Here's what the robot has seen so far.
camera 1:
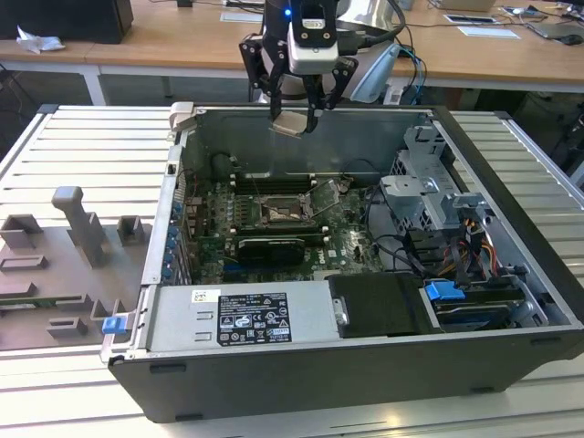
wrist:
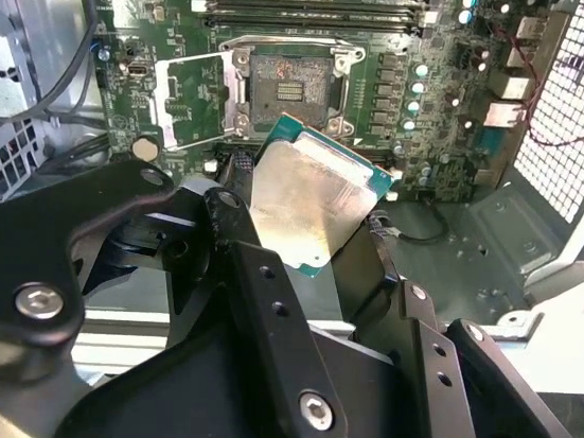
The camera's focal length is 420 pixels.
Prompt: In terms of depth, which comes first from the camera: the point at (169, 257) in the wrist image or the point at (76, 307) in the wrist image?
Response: The point at (76, 307) in the wrist image

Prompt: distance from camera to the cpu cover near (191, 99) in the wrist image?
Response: Approximately 31.6 cm

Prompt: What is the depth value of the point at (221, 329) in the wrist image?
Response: Approximately 7.6 cm

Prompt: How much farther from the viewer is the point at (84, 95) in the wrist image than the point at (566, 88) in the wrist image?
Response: Approximately 6.8 cm

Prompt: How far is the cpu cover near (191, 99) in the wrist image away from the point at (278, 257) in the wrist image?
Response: Approximately 25.4 cm

